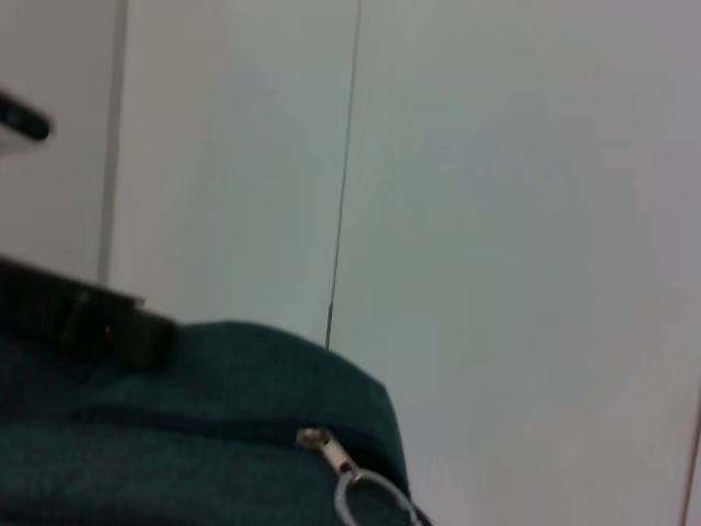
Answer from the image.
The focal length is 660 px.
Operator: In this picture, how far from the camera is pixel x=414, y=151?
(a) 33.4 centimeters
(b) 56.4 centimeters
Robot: b
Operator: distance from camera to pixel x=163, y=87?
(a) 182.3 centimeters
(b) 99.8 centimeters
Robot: b
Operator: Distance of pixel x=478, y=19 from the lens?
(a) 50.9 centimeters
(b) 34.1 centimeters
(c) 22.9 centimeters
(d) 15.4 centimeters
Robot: a
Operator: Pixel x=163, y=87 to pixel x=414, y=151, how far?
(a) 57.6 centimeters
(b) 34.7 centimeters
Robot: a
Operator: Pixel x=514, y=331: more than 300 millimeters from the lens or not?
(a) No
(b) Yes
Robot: b
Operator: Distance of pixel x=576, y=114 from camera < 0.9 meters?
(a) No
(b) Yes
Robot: b
